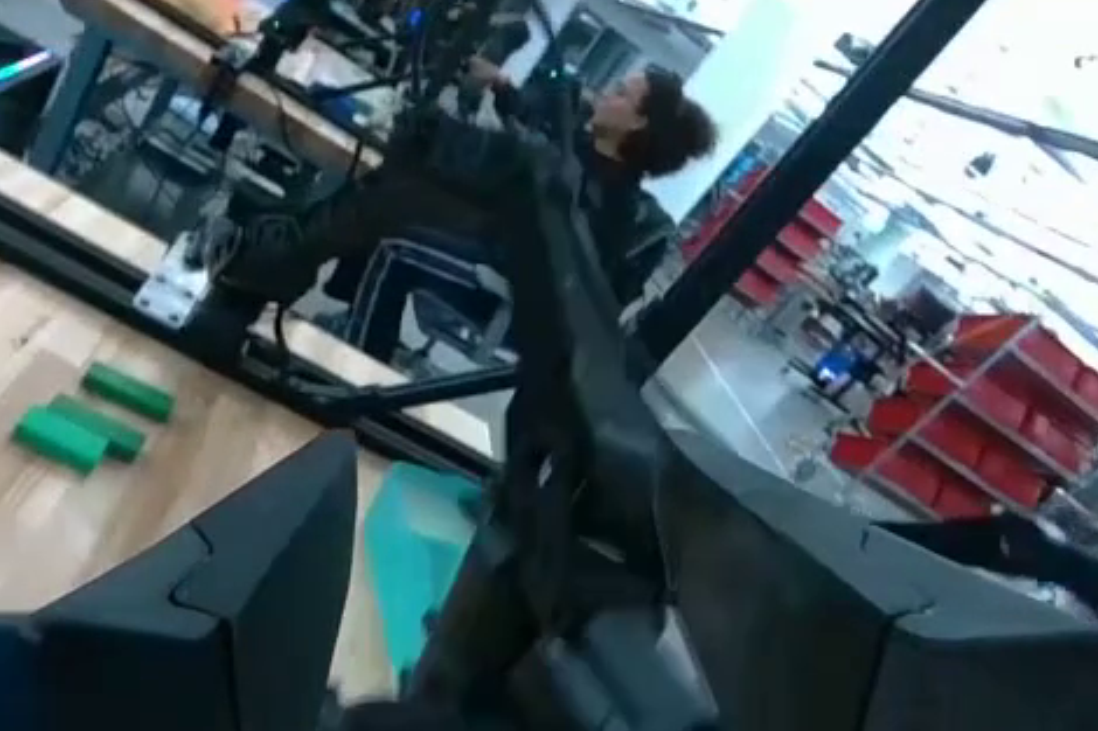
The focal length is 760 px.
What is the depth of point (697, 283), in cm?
71.1
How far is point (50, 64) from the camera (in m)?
1.858
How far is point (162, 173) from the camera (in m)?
2.549
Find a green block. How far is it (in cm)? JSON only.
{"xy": [108, 384], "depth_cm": 62.3}
